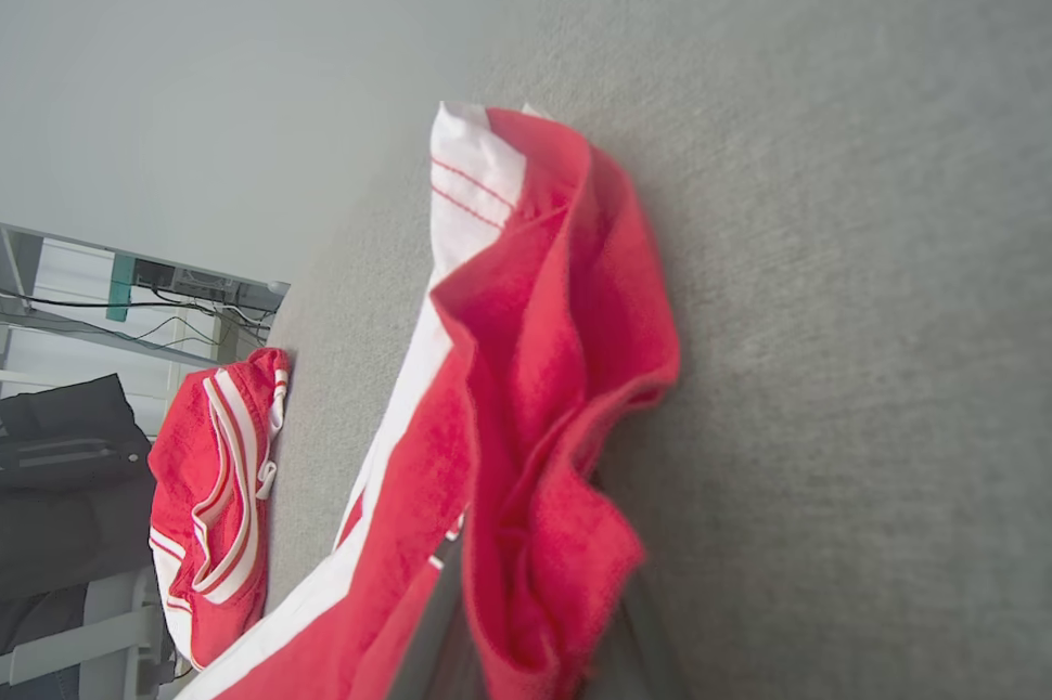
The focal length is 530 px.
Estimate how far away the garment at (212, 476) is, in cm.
33.5
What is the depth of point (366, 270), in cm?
24.1
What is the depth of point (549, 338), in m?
0.089
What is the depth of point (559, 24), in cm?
14.0
